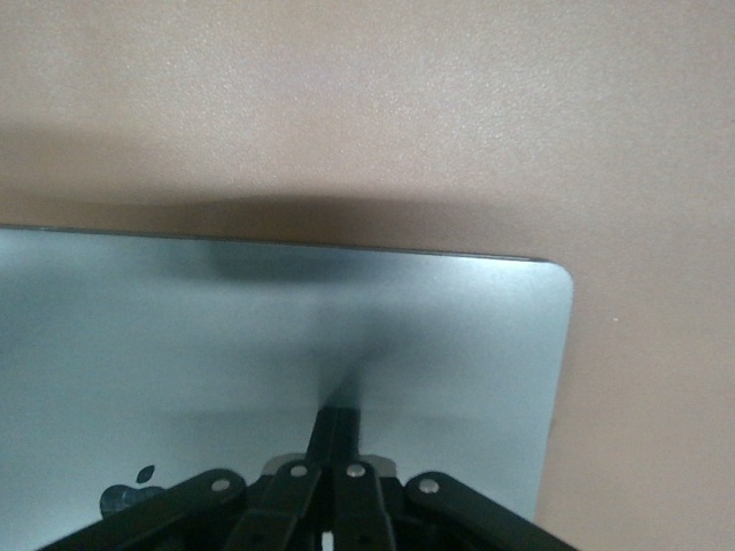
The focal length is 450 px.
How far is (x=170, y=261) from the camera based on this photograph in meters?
0.147

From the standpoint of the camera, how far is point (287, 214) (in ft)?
0.495

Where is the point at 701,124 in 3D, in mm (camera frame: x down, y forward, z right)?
(-49, 141, 106)

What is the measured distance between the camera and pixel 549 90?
0.140 metres

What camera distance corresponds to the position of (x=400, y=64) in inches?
5.48

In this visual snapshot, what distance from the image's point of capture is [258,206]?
0.494 feet

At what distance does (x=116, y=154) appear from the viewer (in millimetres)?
148

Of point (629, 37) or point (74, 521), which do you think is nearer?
point (629, 37)

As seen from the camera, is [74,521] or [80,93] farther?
[74,521]

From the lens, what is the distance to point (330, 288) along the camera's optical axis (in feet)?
0.484

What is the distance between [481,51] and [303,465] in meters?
0.133

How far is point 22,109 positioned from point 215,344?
100mm

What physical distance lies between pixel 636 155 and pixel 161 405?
0.184 metres

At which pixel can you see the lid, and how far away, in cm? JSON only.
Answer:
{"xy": [287, 326], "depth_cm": 15.1}

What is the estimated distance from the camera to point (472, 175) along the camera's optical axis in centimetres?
14.6

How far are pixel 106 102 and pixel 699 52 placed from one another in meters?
0.189

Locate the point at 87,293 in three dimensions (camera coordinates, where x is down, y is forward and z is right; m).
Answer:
(0.005, 0.150, -0.096)
